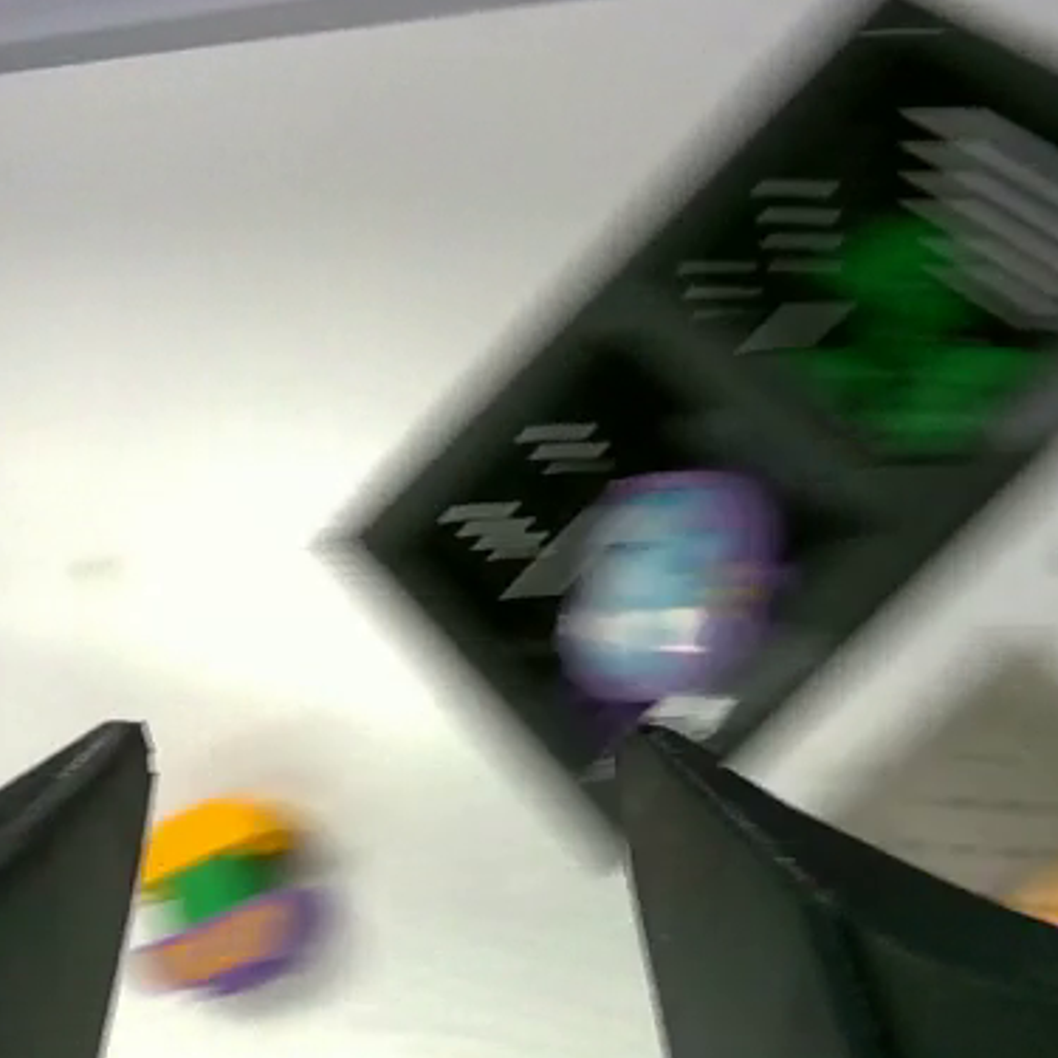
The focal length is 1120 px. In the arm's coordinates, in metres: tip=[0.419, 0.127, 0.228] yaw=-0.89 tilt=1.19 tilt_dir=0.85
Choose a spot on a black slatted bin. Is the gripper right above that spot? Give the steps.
Black slatted bin: pixel (957, 235)
Where the gripper would land: (570, 816)
Error right in the picture ≈ 0.098 m
Error up in the picture ≈ 0.151 m
Picture right, in the arm's axes = (cos(yaw), sin(yaw)) = (cos(-0.89), sin(-0.89)) = (0.629, -0.777)
Picture up, in the arm's axes = (-sin(yaw), cos(yaw)) = (0.777, 0.629)
Move = error right * picture right + error up * picture up = 0.098 * (0.629, -0.777) + 0.151 * (0.777, 0.629) = (0.179, 0.019) m
New position = tip + move = (0.419, 0.127) + (0.179, 0.019) = (0.598, 0.146) m
Distance to move = sqrt(0.179^2 + 0.019^2) = 0.180 m
Lined up (within 0.02 m)? 0.180 >= 0.02, so no
